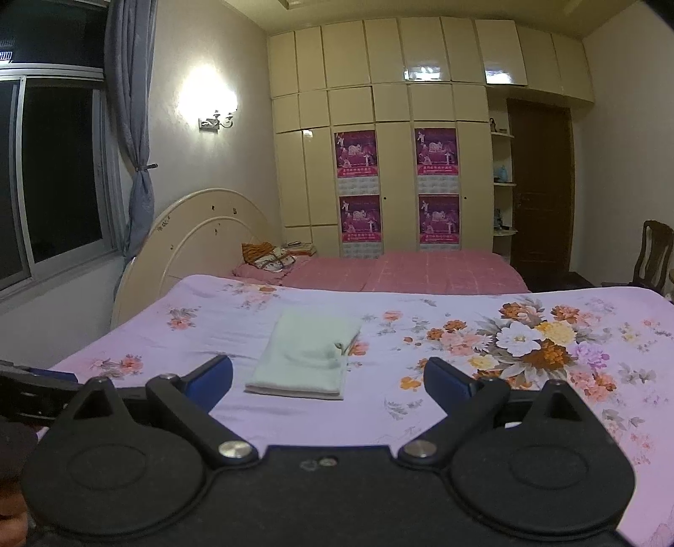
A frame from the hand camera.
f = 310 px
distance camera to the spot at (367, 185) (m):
2.84
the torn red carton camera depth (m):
not found
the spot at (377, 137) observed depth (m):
2.66
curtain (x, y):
(130, 138)
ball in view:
NO
